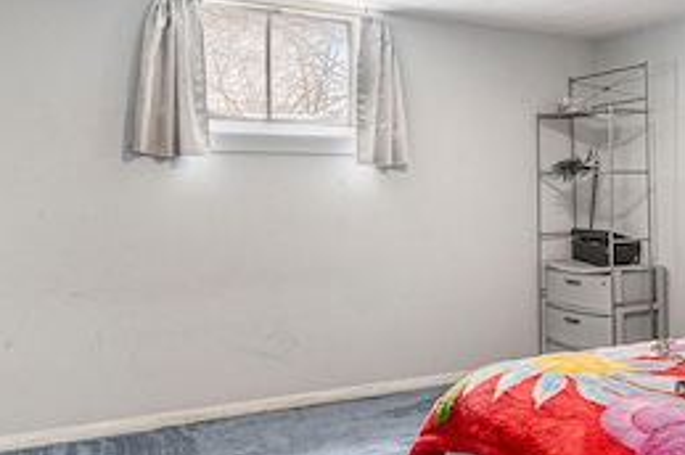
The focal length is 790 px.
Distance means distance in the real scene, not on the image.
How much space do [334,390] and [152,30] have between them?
7.14 feet

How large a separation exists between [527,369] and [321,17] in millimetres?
3267

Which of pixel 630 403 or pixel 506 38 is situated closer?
pixel 630 403

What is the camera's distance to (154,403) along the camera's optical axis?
4.42m

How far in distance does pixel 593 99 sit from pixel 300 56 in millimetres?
2014

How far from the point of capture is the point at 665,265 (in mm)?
4708

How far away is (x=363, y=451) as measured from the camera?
3.74 metres

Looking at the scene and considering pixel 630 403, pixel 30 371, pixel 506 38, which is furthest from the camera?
pixel 506 38

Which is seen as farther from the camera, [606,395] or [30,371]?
[30,371]

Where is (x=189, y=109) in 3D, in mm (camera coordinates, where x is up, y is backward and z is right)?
(604, -4297, -728)

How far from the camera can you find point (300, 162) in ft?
15.3

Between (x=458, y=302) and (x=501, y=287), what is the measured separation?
321mm

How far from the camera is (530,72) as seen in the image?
16.7 feet

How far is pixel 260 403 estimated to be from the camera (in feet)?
15.0

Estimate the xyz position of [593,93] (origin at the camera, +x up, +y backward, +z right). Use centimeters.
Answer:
(93, -522, 174)

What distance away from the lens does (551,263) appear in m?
5.10

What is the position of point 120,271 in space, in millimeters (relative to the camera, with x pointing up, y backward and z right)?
(-210, -4351, -1046)

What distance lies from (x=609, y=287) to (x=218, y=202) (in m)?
2.28

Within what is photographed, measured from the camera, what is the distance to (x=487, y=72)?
4997 millimetres

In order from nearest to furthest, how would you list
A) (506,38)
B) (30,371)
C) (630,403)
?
(630,403) < (30,371) < (506,38)

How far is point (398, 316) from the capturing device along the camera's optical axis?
4.86 meters

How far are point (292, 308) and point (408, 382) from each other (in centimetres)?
86
